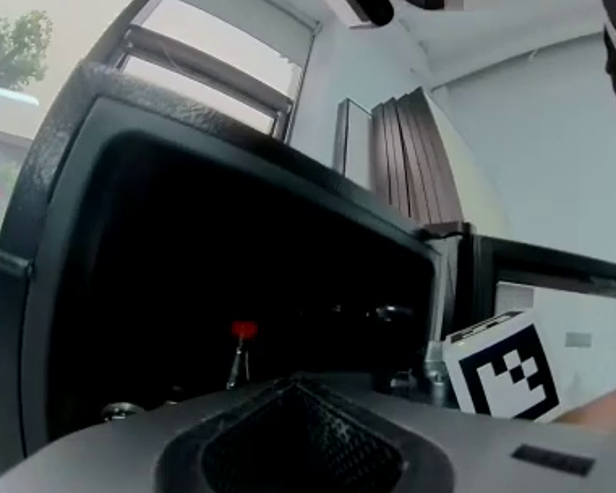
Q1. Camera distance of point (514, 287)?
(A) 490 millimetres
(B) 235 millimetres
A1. B

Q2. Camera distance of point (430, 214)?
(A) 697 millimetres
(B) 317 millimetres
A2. A

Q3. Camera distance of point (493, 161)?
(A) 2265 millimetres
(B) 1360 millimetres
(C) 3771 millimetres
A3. B

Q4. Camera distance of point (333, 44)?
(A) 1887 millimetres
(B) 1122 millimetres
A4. B

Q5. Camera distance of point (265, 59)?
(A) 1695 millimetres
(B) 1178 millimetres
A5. B

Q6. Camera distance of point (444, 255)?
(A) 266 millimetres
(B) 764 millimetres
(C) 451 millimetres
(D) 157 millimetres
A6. A

